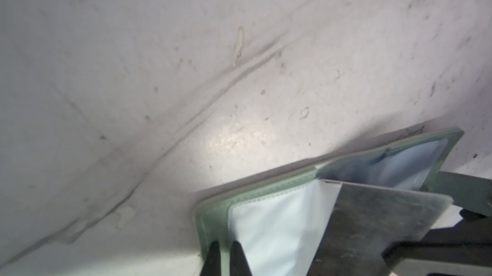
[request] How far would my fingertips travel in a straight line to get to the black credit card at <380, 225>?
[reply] 0.079 m
